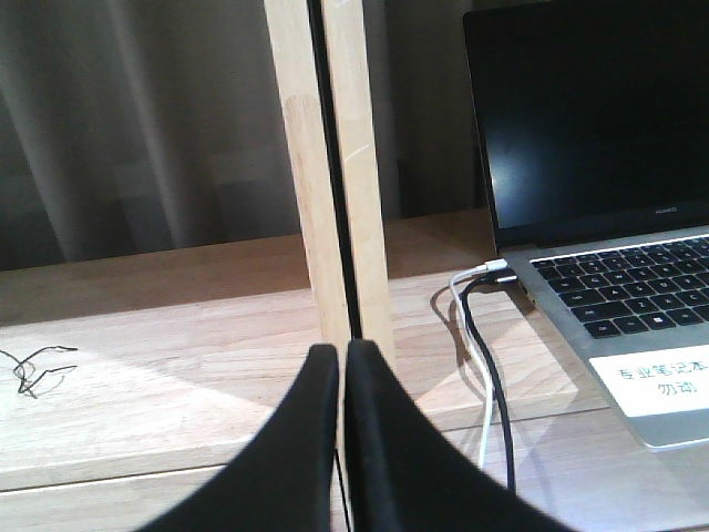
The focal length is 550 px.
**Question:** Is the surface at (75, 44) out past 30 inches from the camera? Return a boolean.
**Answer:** False

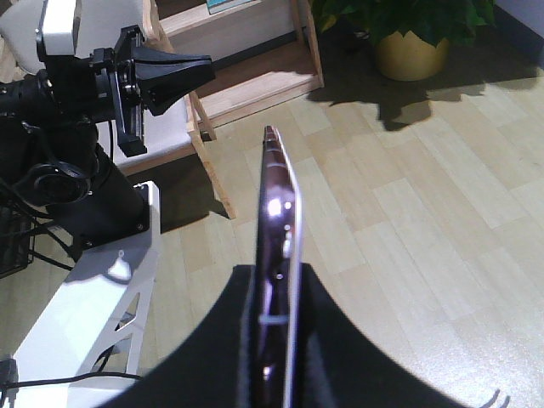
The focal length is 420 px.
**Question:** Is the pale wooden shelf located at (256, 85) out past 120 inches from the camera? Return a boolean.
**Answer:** False

